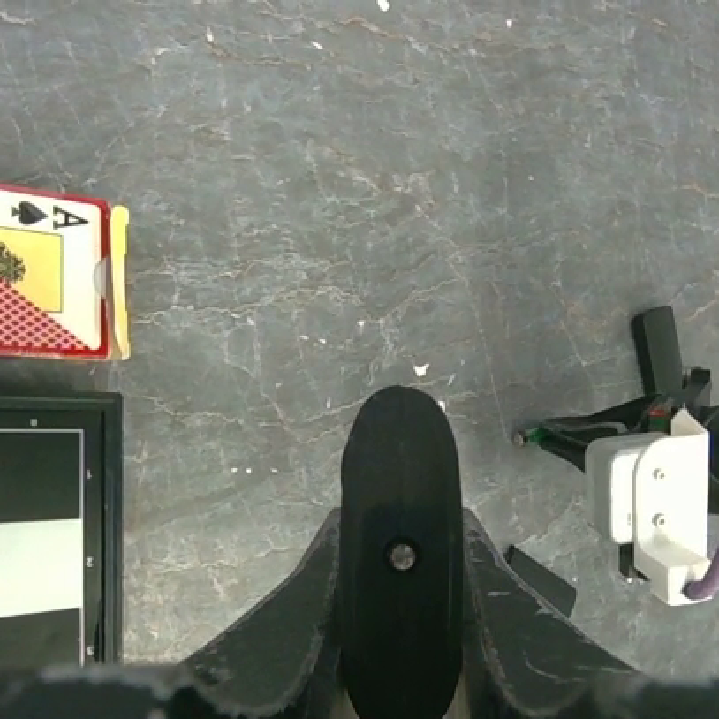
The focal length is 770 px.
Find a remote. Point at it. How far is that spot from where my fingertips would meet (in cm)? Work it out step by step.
Where the fingertips would meet: at (404, 522), depth ~ 14.9 cm
Remote: at (398, 495), depth ~ 9.3 cm
Ahead = object depth - fingertip depth = 9.3 - 14.9 = -5.6 cm
Right of the fingertips ~ 0.0 cm
Down from the fingertips ~ -1.0 cm
Distance = sqrt(ahead**2 + right**2 + down**2) = sqrt((-5.6)**2 + 0.0**2 + (-1.0)**2) = 5.7 cm
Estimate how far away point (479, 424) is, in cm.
46.0
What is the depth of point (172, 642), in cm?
34.7
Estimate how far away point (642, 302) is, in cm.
55.8
